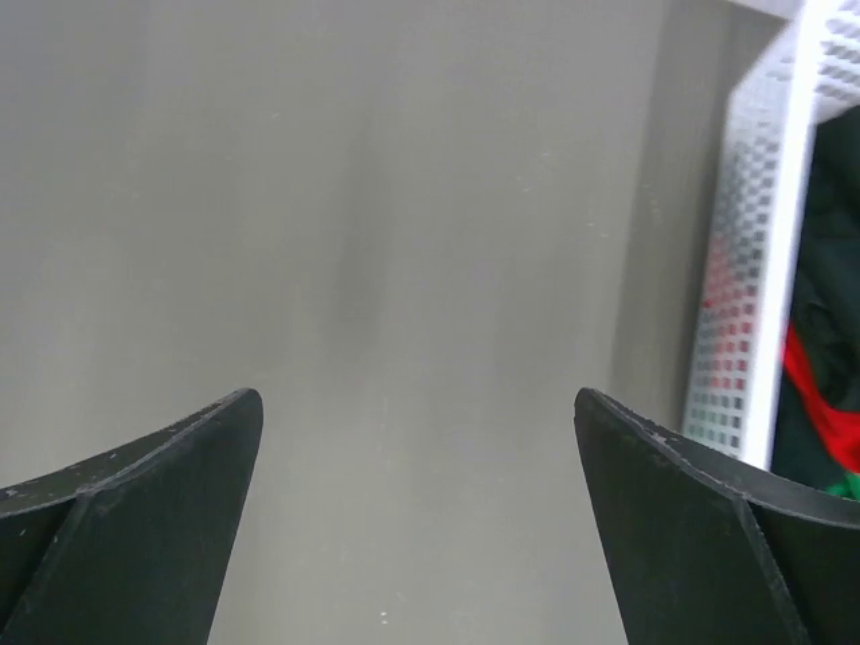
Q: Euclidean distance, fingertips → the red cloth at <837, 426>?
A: about 250 mm
